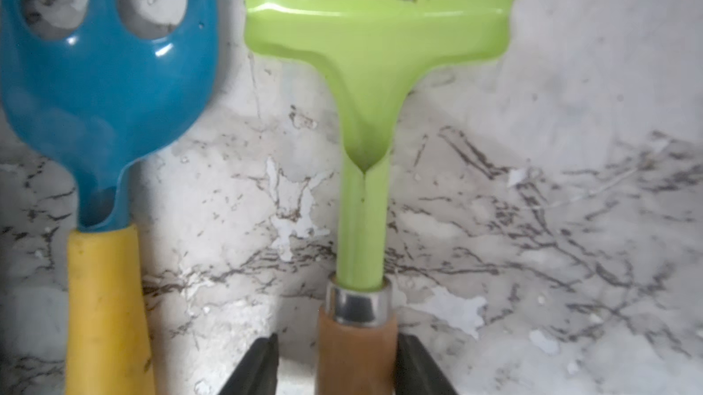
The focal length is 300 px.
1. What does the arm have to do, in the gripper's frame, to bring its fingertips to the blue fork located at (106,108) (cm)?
Left by 6.6 centimeters, up by 6.8 centimeters, forward by 2.5 centimeters
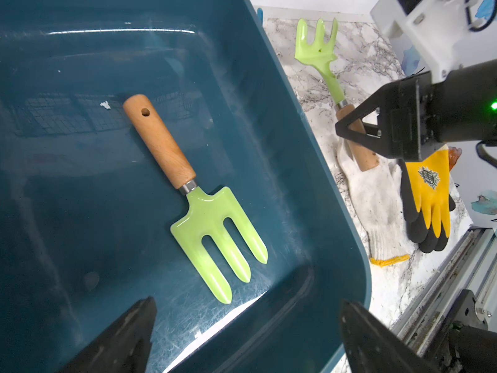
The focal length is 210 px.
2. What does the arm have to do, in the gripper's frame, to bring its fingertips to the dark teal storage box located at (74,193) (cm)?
Left by 14.0 centimeters, up by 0.9 centimeters, forward by 8.8 centimeters
